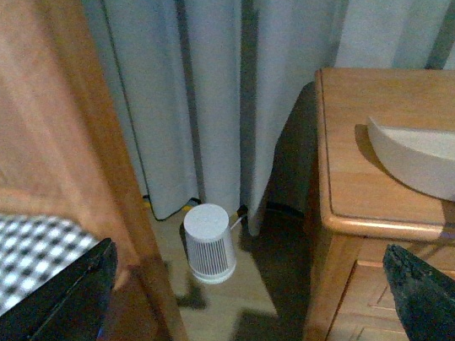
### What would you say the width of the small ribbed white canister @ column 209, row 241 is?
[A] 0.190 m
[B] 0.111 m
B

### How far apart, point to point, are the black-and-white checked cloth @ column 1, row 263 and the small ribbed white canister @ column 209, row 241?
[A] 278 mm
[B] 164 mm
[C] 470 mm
C

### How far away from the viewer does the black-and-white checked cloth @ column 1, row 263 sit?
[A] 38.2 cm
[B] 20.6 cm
A

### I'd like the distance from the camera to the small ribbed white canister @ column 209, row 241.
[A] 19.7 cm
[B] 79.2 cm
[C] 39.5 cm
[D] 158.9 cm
B

